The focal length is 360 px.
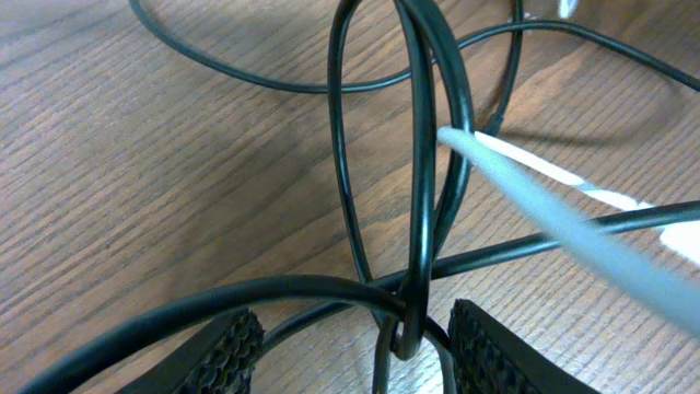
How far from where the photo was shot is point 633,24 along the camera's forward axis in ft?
0.64

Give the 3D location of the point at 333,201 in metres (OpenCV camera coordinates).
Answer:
(-0.010, 0.002, 0.175)

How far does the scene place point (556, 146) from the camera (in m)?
0.18

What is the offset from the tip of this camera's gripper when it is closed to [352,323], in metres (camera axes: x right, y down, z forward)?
(0.001, 0.024, 0.067)

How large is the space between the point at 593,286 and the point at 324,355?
128 millimetres

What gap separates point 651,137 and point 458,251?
11.7cm

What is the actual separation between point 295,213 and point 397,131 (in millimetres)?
66

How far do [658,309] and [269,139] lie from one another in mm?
200

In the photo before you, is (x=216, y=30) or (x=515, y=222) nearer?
(x=515, y=222)

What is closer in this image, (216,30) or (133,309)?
(133,309)

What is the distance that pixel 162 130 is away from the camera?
18.6 centimetres

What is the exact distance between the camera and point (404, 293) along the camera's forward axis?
8.9 cm

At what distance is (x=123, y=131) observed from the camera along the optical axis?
18.6 centimetres

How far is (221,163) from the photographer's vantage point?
0.594 feet

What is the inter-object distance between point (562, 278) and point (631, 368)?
46 mm

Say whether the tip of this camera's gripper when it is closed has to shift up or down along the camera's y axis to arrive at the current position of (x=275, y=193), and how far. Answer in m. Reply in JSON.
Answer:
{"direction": "up", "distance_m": 0.036}

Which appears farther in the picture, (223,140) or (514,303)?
(223,140)

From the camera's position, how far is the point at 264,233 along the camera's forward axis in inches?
6.79

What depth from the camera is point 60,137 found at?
187 millimetres

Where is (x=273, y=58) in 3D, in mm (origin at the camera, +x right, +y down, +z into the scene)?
(-43, -76, 194)

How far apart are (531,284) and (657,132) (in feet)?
0.34

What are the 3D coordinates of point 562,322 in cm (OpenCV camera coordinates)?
(9.6, 5.7, 16.0)

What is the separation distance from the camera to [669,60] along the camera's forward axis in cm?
18.9

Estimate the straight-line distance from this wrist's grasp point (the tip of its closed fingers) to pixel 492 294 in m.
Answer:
0.10

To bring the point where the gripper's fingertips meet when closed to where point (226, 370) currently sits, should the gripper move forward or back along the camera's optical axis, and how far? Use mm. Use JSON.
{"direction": "back", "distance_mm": 20}
